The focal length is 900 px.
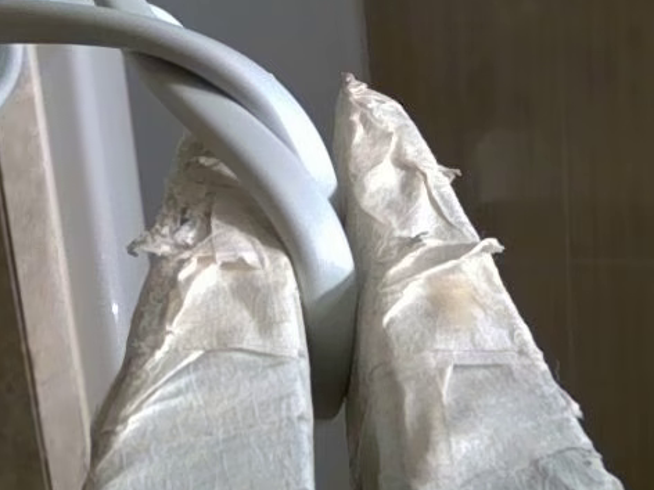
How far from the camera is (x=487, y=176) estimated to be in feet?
4.204

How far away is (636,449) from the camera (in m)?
1.342

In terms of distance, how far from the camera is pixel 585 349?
1.320 meters

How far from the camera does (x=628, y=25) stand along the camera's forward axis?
3.859 ft

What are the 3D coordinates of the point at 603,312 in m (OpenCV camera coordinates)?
(0.376, 0.089, 1.296)

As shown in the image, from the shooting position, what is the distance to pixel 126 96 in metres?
0.543

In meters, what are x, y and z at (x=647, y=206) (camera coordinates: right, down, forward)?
(0.420, -0.053, 1.237)

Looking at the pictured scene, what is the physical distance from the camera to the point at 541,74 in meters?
1.223

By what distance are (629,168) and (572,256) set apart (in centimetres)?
14.4

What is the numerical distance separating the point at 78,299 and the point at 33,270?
0.038 metres

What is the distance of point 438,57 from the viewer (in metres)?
1.254

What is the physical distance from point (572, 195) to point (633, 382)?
0.277 m

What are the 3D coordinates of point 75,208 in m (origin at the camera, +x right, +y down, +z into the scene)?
(-0.150, -0.022, 0.523)

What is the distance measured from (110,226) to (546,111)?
835 mm

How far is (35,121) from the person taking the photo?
503 millimetres

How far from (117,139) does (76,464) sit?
0.202 meters

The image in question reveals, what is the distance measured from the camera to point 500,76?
4.065ft
